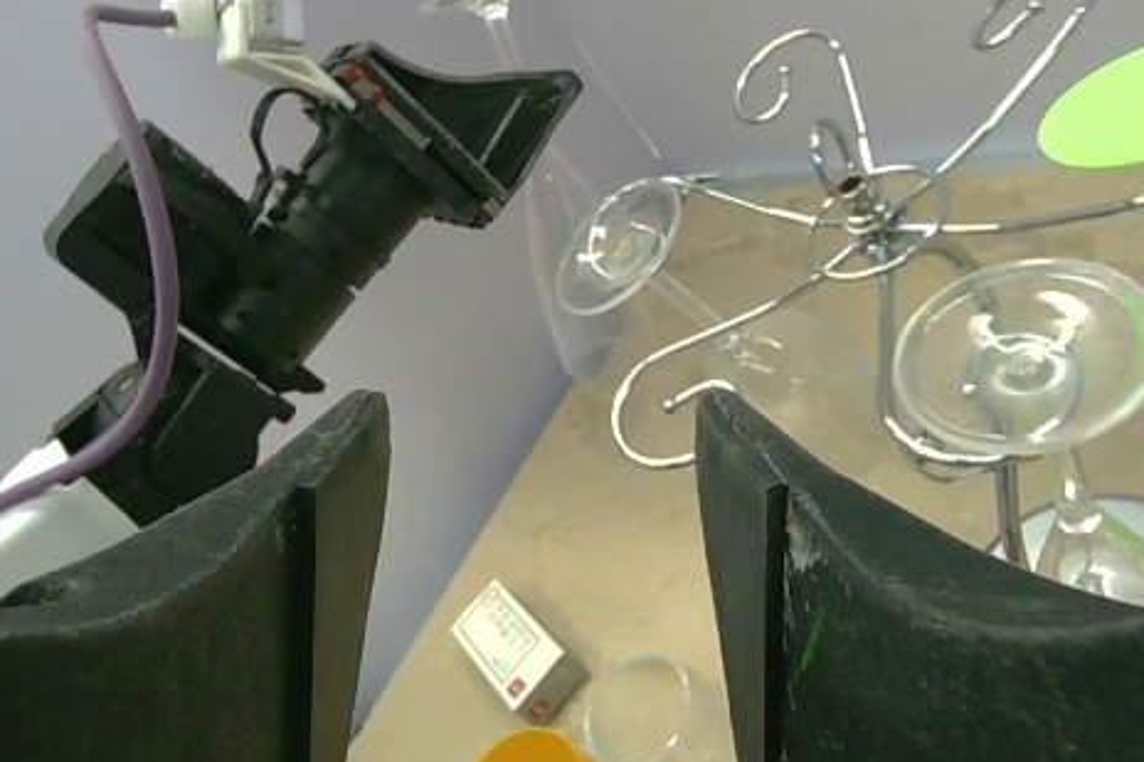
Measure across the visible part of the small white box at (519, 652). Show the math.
Actual size ≈ 5.5 cm
Edges: (491, 681), (543, 629)
Size in pixels = √((543 − 491)² + (681 − 629)²) = 74 px
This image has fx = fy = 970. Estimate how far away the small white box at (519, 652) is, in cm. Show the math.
Depth = focal length × actual size ÷ size in pixels = 970 × 5.5 ÷ 74 = 72.1 cm
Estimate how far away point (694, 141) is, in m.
1.051
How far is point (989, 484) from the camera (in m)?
0.621
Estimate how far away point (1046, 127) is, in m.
0.320
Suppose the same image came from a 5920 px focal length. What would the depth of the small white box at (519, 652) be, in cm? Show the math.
Depth = focal length × actual size ÷ size in pixels = 5920 × 5.5 ÷ 74 = 440.0 cm
